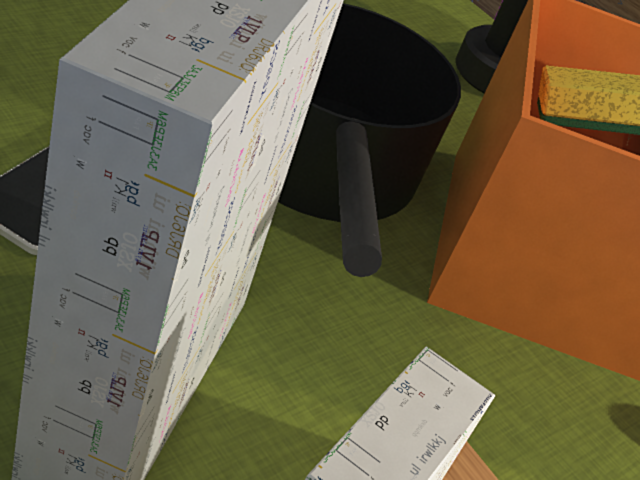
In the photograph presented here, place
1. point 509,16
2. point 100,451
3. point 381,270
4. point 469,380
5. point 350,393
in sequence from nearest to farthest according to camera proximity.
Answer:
point 469,380, point 100,451, point 350,393, point 381,270, point 509,16

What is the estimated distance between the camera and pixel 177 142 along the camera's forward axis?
0.33m

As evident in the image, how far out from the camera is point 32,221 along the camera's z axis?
2.092 feet

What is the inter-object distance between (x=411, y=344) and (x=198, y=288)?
0.864 ft

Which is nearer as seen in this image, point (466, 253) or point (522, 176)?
point (522, 176)

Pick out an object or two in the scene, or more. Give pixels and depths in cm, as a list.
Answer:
- pot [376,90]: 83.7 cm

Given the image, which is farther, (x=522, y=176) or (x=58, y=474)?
(x=522, y=176)

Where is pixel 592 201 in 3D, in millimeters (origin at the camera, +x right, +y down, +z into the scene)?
(175, -25, 616)

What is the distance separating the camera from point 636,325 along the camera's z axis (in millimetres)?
670

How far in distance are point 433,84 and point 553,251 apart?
8.16 inches

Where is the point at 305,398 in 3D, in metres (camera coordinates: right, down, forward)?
(-0.009, 0.100, 0.602)

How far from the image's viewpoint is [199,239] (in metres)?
0.39

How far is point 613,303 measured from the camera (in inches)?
26.08

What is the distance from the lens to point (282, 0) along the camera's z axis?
15.50 inches

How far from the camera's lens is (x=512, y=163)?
61.1 centimetres

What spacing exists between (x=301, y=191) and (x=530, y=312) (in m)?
0.19

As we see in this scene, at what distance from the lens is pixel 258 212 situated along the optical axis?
52.2 cm

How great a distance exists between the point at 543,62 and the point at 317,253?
248mm
